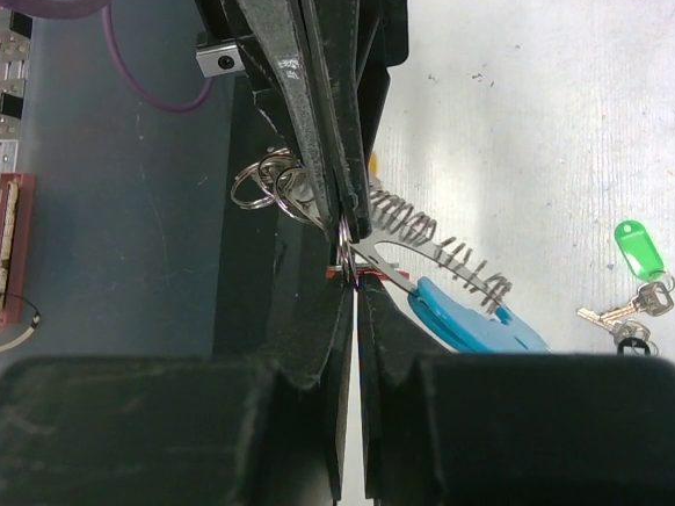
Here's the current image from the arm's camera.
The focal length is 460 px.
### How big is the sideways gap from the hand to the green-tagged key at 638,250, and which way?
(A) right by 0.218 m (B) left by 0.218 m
(A)

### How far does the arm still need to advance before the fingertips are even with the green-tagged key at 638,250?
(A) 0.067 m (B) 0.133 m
(B)

